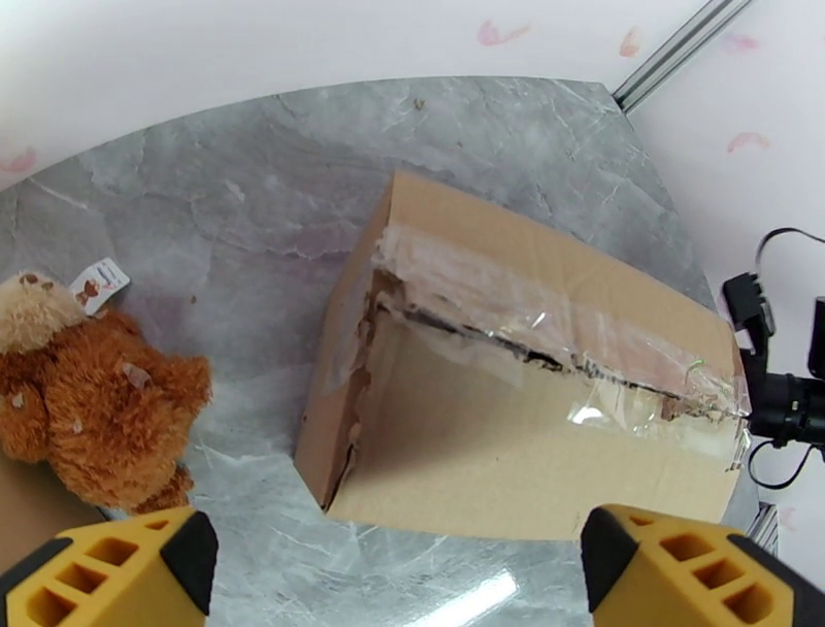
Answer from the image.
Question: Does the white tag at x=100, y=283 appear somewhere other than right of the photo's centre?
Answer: yes

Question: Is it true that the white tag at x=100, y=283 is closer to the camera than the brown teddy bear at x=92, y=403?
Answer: no

